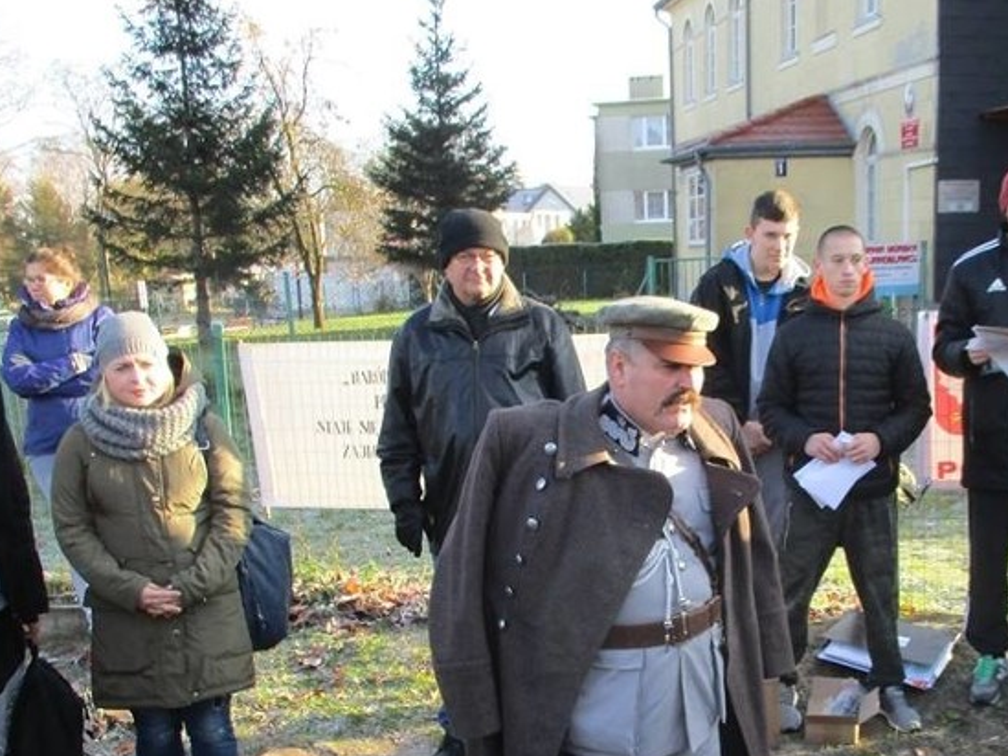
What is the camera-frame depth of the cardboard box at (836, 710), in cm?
525.0
